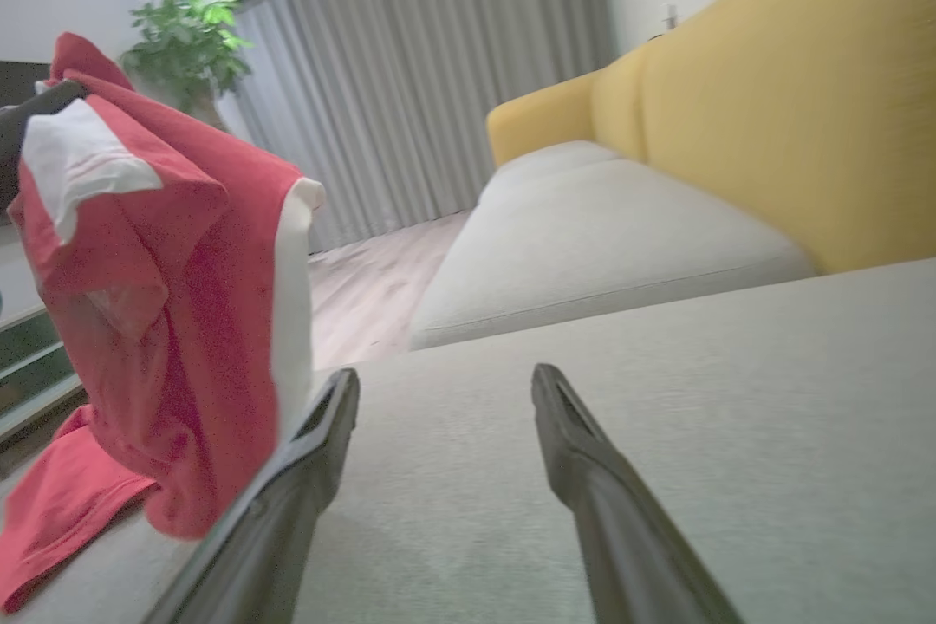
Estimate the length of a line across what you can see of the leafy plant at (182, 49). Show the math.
Real span ~ 72.4 cm
Endpoints: (140, 37), (249, 70)
Apparent span = sqrt((249 - 140)**2 + (70 - 37)**2) = 114 px
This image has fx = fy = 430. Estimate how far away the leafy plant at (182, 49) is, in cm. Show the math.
Depth = focal length * real span / apparent span = 430 * 72.4 / 114 = 273.1 cm
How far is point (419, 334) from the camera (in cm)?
65.4
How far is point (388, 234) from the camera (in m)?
3.855
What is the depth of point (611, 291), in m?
0.564
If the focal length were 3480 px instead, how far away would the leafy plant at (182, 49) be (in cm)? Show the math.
Depth = focal length * real span / apparent span = 3480 * 72.4 / 114 = 2210.1 cm
